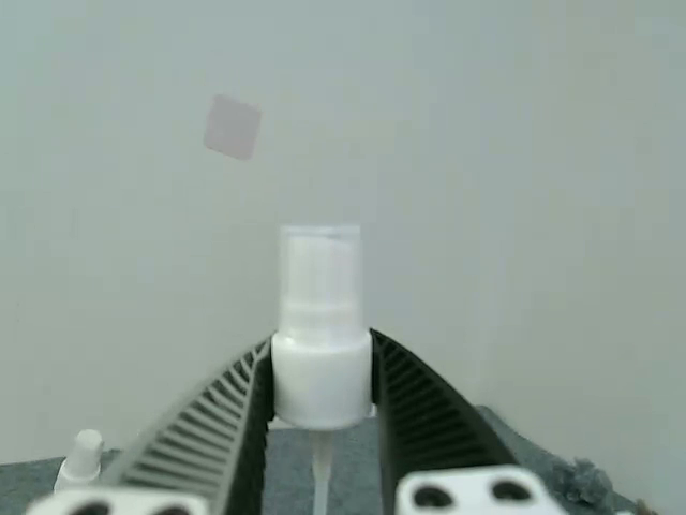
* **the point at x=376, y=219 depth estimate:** 69.0 cm
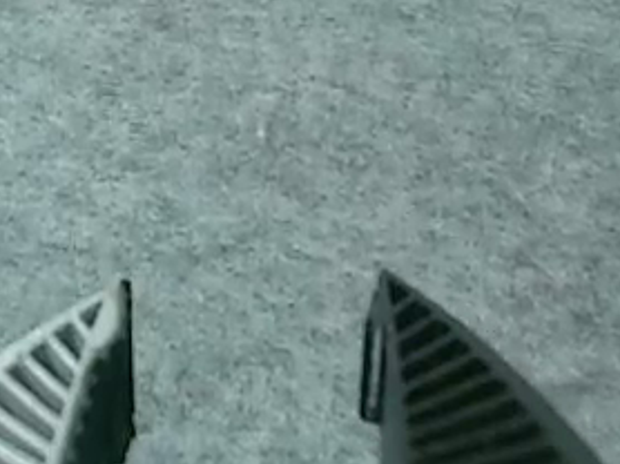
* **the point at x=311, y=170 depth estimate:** 30.0 cm
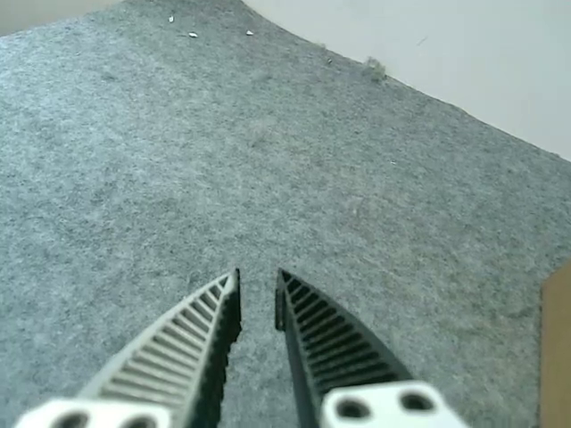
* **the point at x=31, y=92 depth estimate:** 34.8 cm
